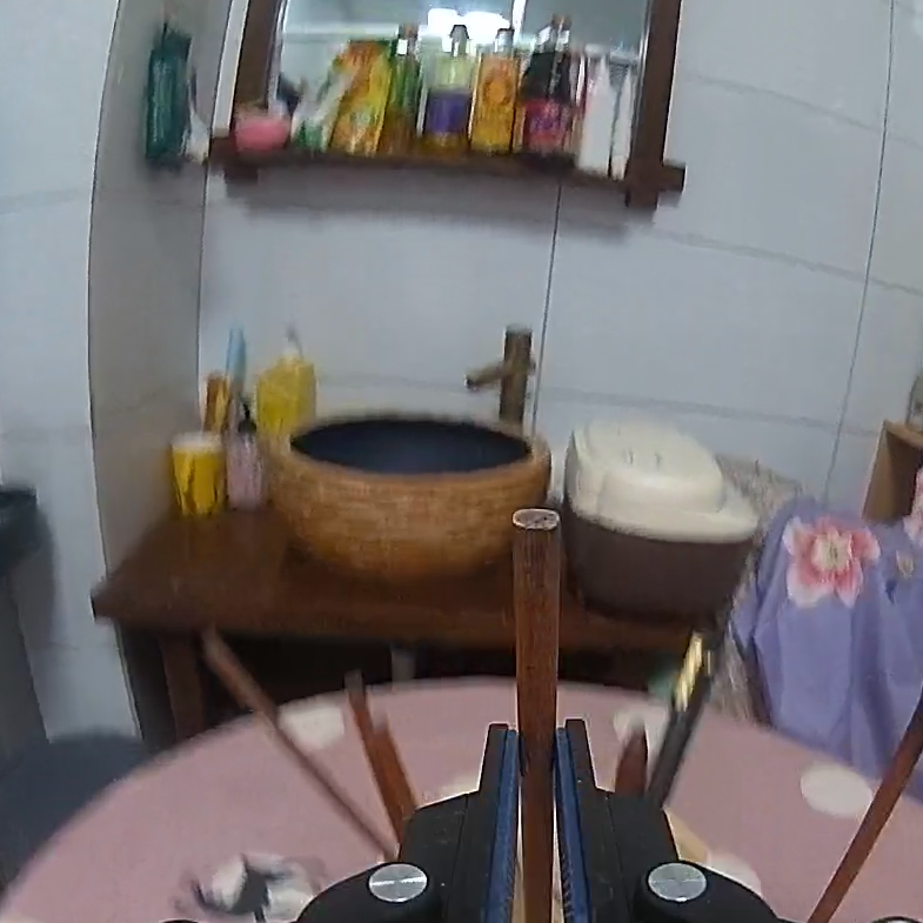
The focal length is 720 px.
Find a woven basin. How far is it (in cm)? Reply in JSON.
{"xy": [388, 495], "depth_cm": 80.1}
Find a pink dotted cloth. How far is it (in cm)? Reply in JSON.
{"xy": [179, 818], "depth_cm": 47.6}
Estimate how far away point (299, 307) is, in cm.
109.7
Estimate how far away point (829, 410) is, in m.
1.282
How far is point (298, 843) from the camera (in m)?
0.478
